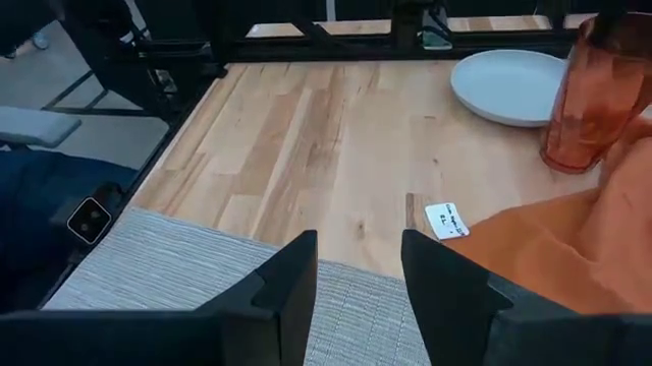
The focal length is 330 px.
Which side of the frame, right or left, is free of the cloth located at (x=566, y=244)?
Left

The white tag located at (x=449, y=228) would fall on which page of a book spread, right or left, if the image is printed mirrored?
Left

